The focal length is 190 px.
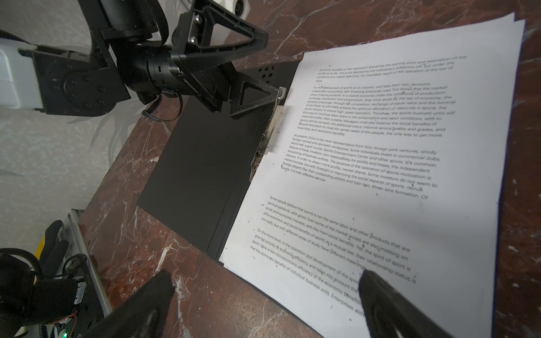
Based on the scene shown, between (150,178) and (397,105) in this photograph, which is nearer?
(397,105)

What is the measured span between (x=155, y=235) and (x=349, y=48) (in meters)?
0.41

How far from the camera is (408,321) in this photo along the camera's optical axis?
63 millimetres

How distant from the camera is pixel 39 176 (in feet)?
1.65

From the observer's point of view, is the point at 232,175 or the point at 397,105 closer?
the point at 397,105

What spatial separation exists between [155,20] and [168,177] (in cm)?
23.5

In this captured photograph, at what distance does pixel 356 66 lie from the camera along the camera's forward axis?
24.5 cm

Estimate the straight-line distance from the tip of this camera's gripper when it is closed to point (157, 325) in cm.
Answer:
4.8

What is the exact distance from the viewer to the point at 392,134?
191mm

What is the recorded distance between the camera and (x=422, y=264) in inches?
5.73

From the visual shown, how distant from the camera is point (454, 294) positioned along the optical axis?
132 mm

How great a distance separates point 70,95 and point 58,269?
1.504ft

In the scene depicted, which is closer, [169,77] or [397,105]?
[397,105]

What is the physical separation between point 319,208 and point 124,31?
286 millimetres

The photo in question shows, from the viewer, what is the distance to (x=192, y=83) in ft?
0.70

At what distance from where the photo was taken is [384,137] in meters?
0.19

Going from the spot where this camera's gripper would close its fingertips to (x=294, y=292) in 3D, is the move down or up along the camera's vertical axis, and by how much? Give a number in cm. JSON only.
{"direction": "down", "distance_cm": 6.0}

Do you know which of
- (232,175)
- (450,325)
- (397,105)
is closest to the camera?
(450,325)

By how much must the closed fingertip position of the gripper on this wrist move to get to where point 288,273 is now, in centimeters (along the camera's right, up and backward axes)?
(2.7, -4.7, -9.8)

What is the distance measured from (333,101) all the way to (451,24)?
5.43 inches

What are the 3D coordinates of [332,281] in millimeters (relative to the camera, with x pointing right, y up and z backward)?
(62, -93, -170)

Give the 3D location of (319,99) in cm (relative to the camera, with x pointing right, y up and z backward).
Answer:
(7.5, 8.9, -25.4)

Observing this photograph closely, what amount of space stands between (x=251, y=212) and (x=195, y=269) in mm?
106

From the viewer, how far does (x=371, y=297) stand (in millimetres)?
83

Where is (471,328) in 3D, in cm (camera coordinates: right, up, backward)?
(13.6, -9.6, -12.4)

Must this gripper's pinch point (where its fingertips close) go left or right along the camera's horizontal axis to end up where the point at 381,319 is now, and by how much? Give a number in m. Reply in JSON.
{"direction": "right", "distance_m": 0.050}

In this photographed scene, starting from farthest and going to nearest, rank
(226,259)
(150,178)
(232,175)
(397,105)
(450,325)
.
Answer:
(150,178), (232,175), (226,259), (397,105), (450,325)
